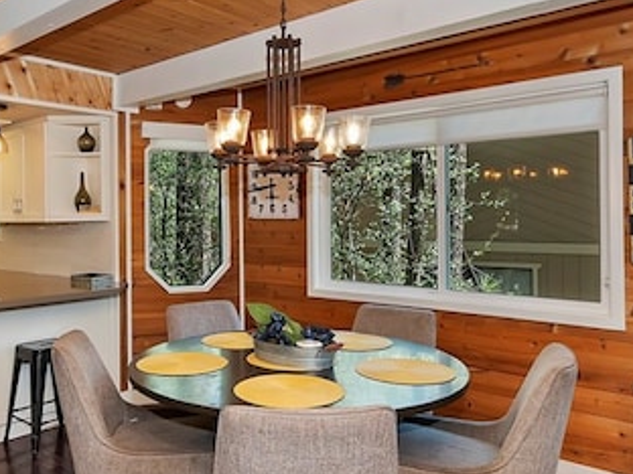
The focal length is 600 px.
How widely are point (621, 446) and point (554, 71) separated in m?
1.99

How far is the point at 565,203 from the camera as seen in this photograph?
11.9 feet

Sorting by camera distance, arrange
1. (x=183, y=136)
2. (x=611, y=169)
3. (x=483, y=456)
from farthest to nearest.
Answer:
1. (x=183, y=136)
2. (x=611, y=169)
3. (x=483, y=456)

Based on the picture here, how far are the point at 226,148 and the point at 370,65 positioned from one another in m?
1.99

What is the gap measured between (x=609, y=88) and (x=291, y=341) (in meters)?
2.10

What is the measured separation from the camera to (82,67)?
4.08 metres

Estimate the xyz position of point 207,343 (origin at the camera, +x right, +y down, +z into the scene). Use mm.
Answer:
(-558, 533, 2998)

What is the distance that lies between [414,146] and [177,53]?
1.71 m

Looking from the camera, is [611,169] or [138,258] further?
[138,258]

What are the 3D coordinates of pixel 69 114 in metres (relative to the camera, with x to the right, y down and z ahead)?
(-1.83, -0.91, 4.23)

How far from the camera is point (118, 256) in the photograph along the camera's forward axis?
4.39 m

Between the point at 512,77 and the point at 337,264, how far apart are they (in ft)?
5.90

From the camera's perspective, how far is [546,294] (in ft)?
12.0

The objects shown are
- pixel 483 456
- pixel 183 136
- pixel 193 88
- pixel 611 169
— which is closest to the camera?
pixel 483 456

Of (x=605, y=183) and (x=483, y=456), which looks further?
(x=605, y=183)

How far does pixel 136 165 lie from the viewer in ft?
14.7

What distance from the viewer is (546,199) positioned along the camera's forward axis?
3685mm

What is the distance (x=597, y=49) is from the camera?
3.27 meters

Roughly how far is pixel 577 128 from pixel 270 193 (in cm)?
226

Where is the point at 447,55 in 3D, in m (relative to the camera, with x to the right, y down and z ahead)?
(0.79, -1.13, 3.80)

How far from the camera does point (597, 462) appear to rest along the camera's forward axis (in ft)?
11.0

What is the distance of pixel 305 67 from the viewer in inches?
134

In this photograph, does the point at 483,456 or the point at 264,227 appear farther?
the point at 264,227
